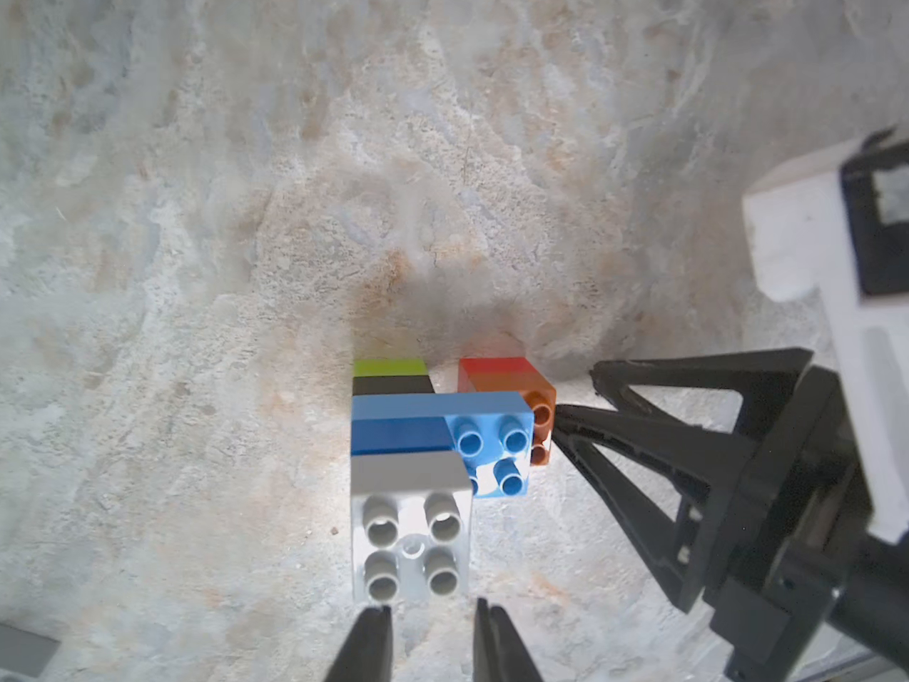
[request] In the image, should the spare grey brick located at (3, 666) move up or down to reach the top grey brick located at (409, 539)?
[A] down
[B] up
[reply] B
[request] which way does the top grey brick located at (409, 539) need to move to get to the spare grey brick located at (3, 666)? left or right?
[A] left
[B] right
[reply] A
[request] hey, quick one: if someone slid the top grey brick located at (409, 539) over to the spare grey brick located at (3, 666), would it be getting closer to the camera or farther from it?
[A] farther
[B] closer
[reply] A
